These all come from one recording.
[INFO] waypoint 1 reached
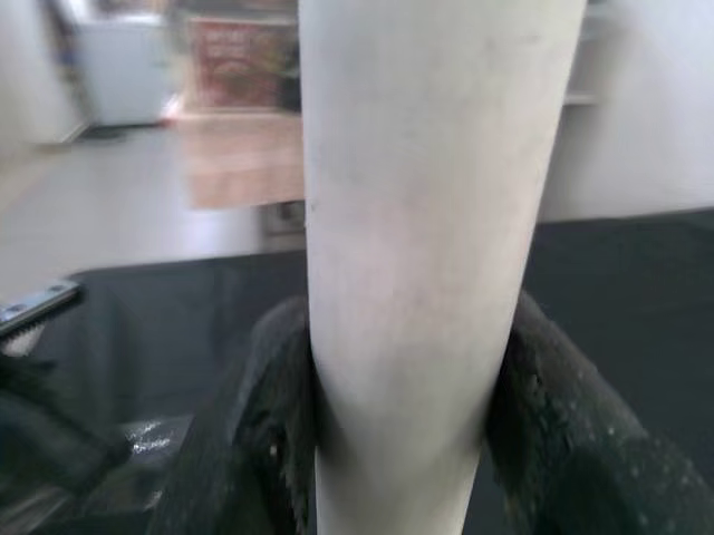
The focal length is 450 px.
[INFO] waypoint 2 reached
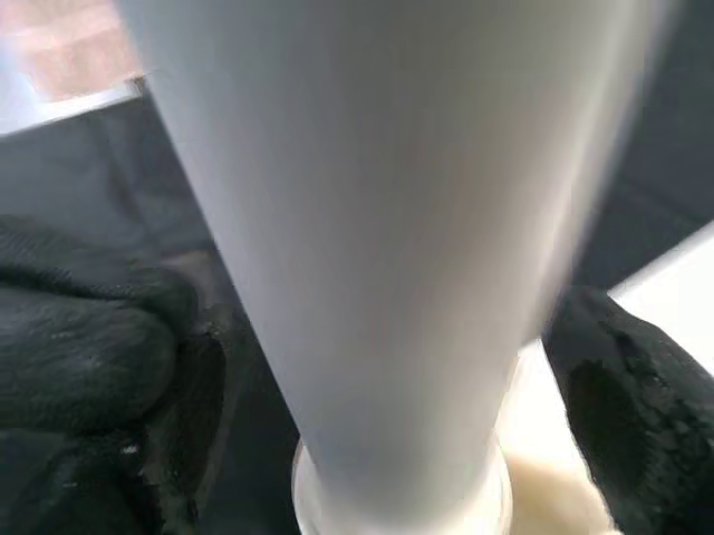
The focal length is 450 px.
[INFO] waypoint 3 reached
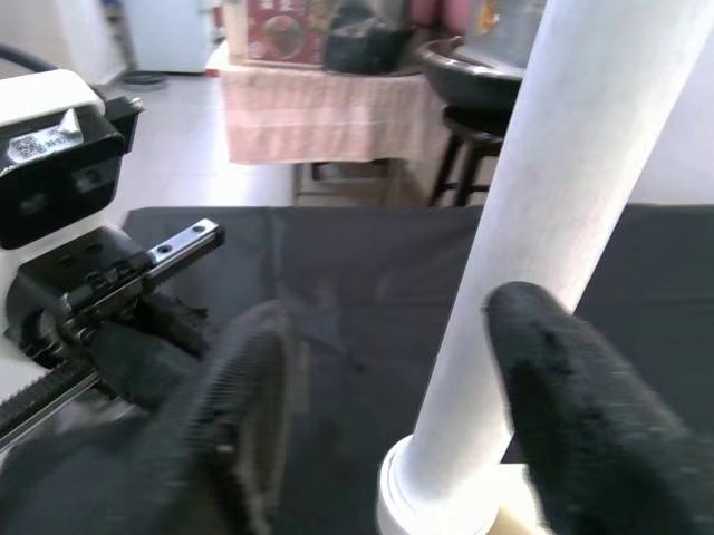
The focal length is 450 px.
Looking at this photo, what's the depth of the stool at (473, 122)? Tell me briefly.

35.2in from the camera.

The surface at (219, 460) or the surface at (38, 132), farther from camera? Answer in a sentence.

That's the surface at (38, 132).

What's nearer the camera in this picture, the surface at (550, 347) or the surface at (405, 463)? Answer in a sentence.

The surface at (550, 347) is closer.

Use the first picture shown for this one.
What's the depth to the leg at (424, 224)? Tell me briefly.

2.2in.

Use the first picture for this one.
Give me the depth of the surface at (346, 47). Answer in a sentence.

It's about 2.1in away.

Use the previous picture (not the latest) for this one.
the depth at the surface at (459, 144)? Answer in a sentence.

I'd estimate 1.8in.

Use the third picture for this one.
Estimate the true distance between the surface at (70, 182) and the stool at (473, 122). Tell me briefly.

~33.3in

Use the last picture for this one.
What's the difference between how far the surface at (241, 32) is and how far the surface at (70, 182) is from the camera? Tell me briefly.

Something like 28.2in.

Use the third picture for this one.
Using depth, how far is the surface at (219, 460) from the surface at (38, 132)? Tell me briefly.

Just about 5.4in.

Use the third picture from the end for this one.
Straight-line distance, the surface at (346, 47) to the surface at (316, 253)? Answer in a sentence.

It's about 1.1in.

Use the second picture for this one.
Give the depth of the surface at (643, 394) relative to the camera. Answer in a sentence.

I'd say 2.5in.

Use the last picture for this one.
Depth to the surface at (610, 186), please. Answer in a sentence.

It's 4.6in away.

